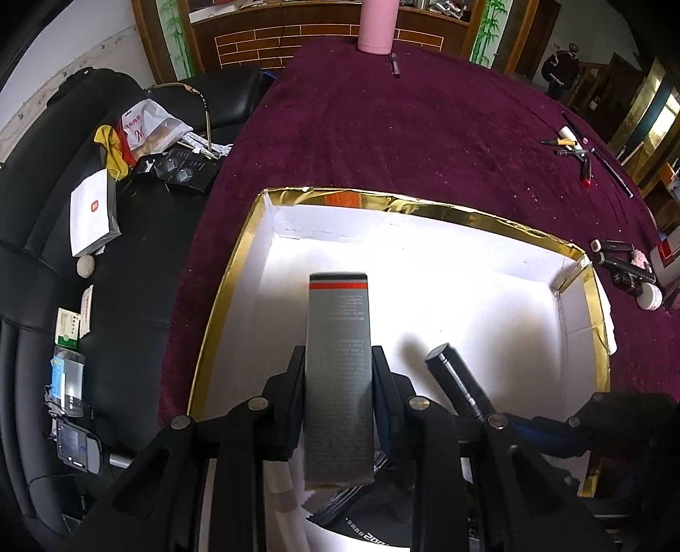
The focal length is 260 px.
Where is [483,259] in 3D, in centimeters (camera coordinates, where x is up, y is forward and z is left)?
(1.7, 15.1, -9.4)

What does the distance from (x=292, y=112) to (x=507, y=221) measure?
233 mm

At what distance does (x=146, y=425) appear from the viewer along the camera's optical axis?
0.389 m

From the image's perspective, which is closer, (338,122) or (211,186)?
(338,122)

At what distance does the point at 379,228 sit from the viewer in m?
0.148

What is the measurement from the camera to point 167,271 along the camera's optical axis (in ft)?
1.709

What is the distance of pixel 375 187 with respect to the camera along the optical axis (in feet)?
0.634

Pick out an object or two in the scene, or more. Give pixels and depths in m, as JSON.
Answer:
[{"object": "white tray", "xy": [488, 271], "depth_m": 0.156}, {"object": "grey carton", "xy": [338, 374], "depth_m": 0.100}]

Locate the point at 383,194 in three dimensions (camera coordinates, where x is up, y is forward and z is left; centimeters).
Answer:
(4.9, 13.3, -2.4)

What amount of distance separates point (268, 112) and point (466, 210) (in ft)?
0.760

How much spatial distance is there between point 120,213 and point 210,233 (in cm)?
74.5

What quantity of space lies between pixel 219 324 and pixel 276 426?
5.7cm

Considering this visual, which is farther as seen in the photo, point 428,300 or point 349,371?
point 428,300

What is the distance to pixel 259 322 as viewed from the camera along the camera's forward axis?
0.141 metres

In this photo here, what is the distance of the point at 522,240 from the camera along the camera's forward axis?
5.40 inches

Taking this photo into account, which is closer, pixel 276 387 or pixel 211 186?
pixel 276 387

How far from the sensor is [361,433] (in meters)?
0.089

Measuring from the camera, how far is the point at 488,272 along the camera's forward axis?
15.6 cm
